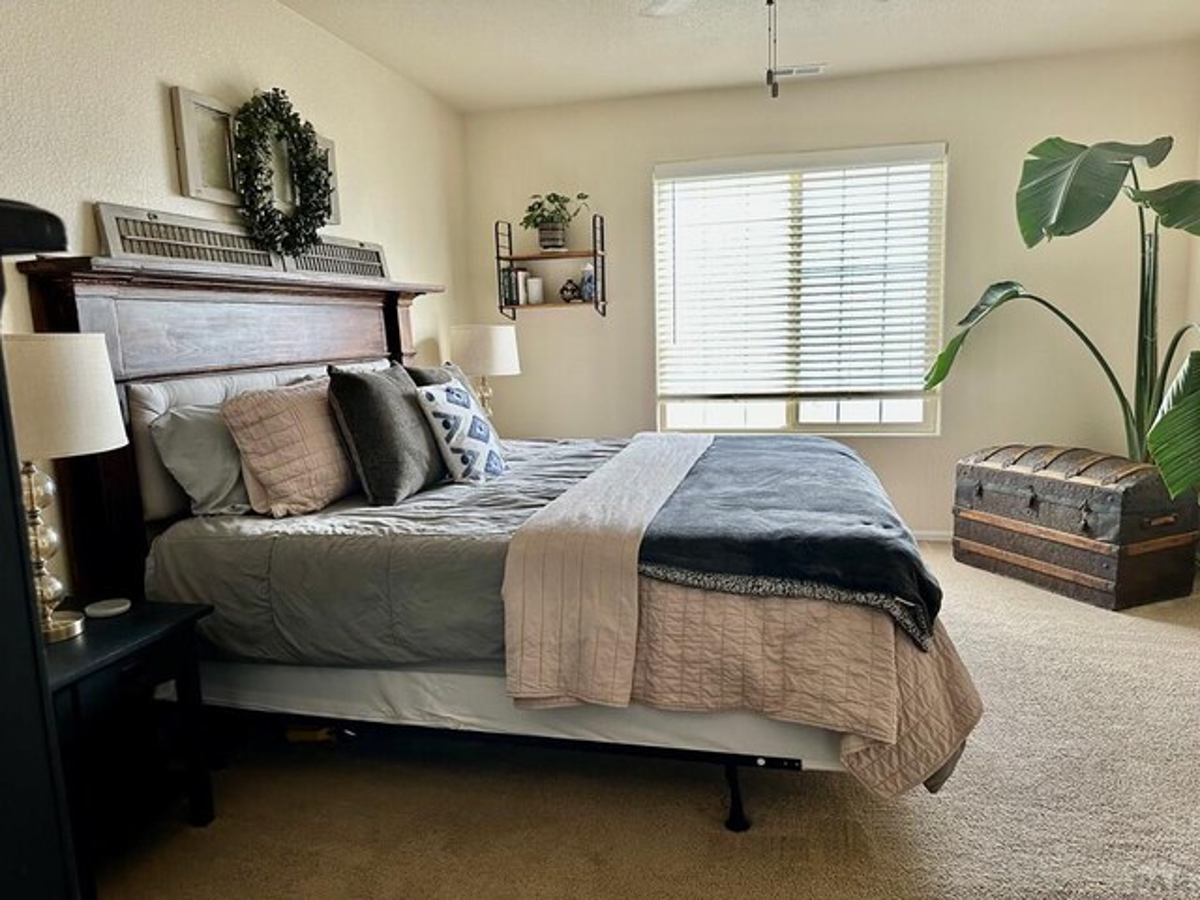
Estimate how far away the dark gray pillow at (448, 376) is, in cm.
314.3
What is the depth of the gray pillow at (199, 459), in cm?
235.2
